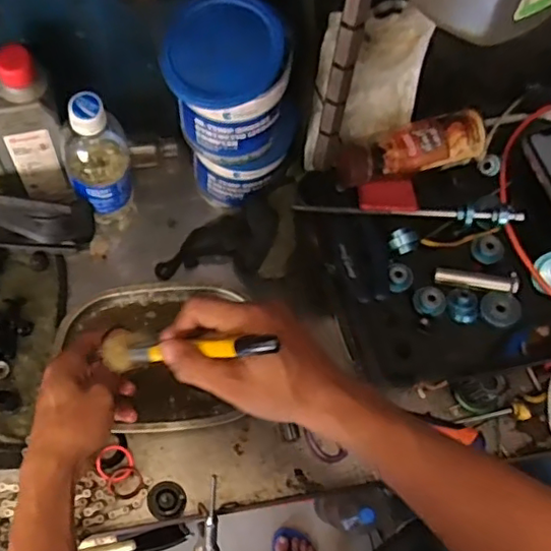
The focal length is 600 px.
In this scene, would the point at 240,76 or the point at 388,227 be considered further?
the point at 388,227

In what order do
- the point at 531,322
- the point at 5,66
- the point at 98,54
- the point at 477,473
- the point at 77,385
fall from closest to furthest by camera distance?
the point at 477,473 → the point at 77,385 → the point at 5,66 → the point at 98,54 → the point at 531,322

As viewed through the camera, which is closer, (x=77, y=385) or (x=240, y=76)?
(x=77, y=385)

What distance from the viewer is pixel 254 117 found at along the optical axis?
1.824 feet

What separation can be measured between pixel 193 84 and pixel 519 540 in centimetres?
42.9

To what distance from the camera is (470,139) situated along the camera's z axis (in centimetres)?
65.6

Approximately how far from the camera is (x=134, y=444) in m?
0.575

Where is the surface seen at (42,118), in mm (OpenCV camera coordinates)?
(-211, -134, 551)

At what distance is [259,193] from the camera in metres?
0.654

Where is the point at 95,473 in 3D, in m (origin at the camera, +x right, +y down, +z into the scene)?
(-0.178, 0.194, 0.543)

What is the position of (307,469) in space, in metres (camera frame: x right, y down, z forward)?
(0.030, 0.197, 0.581)

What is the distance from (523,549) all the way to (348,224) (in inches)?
13.72

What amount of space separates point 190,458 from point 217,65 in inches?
14.04

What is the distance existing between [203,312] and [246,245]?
22.8 cm

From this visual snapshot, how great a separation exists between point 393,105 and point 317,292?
195 millimetres

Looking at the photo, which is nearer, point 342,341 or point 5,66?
point 5,66

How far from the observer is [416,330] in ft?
1.979

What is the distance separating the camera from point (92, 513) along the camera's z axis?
1.738 feet

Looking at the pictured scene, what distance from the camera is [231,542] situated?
1.315 m

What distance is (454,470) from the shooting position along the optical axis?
0.406 meters

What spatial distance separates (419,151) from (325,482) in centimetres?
33.4

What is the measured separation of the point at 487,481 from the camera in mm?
400

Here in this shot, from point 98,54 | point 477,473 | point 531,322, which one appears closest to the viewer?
point 477,473
